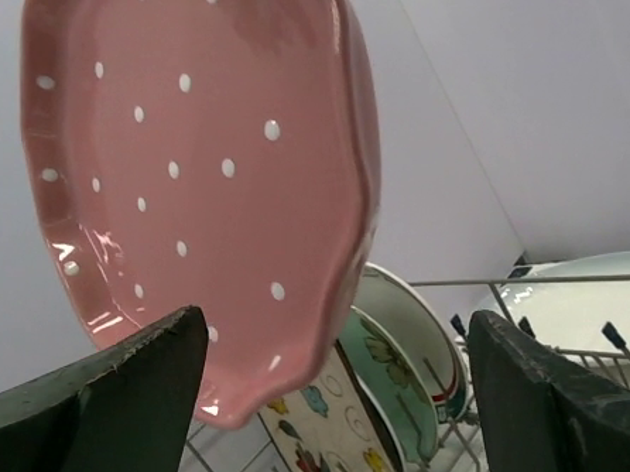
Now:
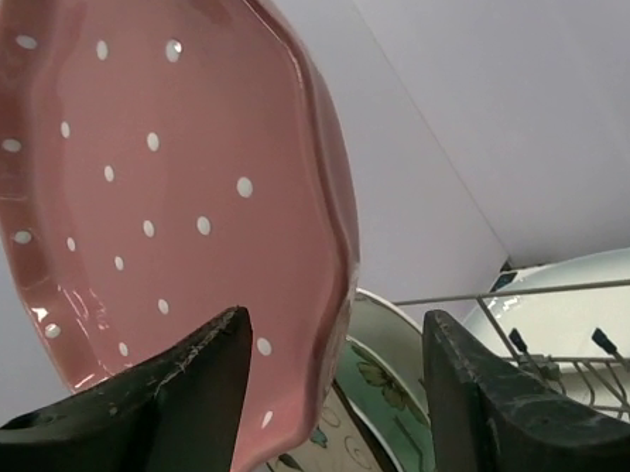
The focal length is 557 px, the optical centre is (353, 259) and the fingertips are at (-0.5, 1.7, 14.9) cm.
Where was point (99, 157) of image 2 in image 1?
[130, 98]
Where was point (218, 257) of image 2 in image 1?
[239, 201]
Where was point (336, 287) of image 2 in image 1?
[354, 234]
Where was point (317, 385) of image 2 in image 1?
[326, 332]
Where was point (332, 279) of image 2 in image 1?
[351, 225]
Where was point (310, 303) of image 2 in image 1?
[326, 251]
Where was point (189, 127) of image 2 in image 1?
[223, 70]
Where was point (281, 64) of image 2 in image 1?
[320, 4]
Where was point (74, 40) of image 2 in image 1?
out of view
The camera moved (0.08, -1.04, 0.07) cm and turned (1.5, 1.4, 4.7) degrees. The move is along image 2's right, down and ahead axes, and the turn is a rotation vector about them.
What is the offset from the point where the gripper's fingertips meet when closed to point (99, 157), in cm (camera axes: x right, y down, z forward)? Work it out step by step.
Same point in image 1: (130, 98)
Lens distortion: small
Without the rotation = (130, 98) rotated by (-1.5, -1.4, -4.7) degrees = (104, 131)
Parallax in y = 131 - 157 = -26 px
Pixels from centre = 131 - 259 = -128 px
Depth = (focal length · move down - pixels from centre · move ahead) / parallax = (557 · (-1.04) - (-128) · 0.07) / (-26) = (-579.28 - (-8.96)) / (-26) = -570.32 / (-26) = 21.9 cm
Right of the camera = (x - centre x) · depth / focal length = (99 - 353) · 21.9 / 557 = -10.0 cm
Down from the camera = (y - centre y) · depth / focal length = (157 - 259) · 21.9 / 557 = -4.0 cm
From the fingertips = (right, down, depth) - fingertips = (-10.0, -4.0, 21.9) - (-0.5, 1.7, 14.9) = (-9.5, -5.7, 7.0) cm
Between the fingers? no
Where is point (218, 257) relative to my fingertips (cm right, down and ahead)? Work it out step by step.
Same point in image 1: (239, 201)
Lens distortion: small
Without the rotation = (239, 201) rotated by (-1.5, -1.4, -4.7) degrees = (221, 226)
Parallax in y = 226 - 257 = -31 px
Pixels from centre = 226 - 259 = -33 px
Depth = (focal length · move down - pixels from centre · move ahead) / parallax = (557 · (-1.04) - (-33) · 0.07) / (-31) = (-579.28 - (-2.31)) / (-31) = -576.97 / (-31) = 18.6 cm
Right of the camera = (x - centre x) · depth / focal length = (218 - 353) · 18.6 / 557 = -4.5 cm
Down from the camera = (y - centre y) · depth / focal length = (257 - 259) · 18.6 / 557 = -0.1 cm
From the fingertips = (right, down, depth) - fingertips = (-4.5, -0.1, 18.6) - (-0.5, 1.7, 14.9) = (-4.0, -1.8, 3.7) cm
Between the fingers? no
